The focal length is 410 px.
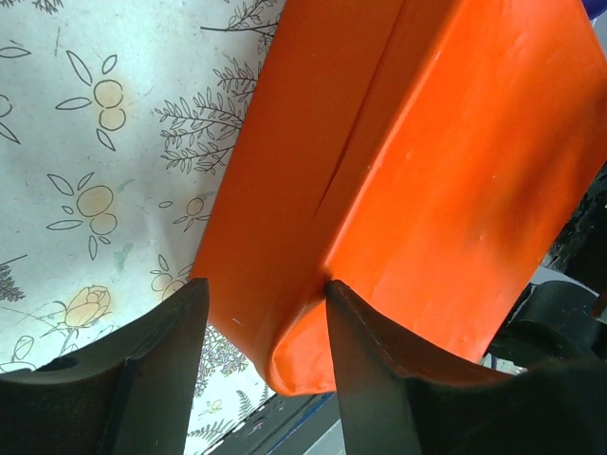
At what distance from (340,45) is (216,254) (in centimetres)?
9.2

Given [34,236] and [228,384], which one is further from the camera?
[228,384]

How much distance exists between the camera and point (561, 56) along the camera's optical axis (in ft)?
0.618

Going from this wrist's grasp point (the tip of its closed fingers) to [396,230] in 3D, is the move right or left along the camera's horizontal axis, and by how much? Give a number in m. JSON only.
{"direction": "right", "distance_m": 0.050}

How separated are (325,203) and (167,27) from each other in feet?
0.256

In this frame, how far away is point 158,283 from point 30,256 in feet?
0.180

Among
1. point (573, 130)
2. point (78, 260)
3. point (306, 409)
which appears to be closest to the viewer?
point (78, 260)

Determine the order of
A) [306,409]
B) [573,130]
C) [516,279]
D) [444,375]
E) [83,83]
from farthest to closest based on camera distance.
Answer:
1. [306,409]
2. [516,279]
3. [573,130]
4. [83,83]
5. [444,375]

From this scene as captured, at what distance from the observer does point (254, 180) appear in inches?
6.30

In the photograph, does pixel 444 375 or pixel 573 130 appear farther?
pixel 573 130

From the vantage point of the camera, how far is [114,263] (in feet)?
0.498

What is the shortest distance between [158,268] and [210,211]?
1.29 inches

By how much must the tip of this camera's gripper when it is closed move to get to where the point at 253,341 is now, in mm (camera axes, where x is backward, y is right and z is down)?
(-5, -6, 23)

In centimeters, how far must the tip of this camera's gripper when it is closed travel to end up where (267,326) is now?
1.6

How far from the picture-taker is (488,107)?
170 millimetres

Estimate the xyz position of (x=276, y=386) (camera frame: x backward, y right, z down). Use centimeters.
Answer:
(-15.6, -1.1, 6.1)

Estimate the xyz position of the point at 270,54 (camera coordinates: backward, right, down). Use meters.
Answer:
(-0.161, -0.013, -0.068)

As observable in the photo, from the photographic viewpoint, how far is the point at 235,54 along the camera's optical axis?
0.506 feet

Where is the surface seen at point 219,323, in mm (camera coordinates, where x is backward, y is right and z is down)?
(-164, -35, 39)

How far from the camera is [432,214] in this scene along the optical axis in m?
0.178

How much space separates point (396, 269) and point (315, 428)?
0.853 feet

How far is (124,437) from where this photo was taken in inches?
2.37

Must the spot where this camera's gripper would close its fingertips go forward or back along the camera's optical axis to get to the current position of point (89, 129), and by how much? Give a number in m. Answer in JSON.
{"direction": "back", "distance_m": 0.023}

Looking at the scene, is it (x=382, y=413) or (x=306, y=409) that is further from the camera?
(x=306, y=409)

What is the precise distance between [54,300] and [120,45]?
0.091 metres

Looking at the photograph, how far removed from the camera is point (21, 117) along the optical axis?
0.360 feet

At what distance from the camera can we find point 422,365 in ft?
0.237
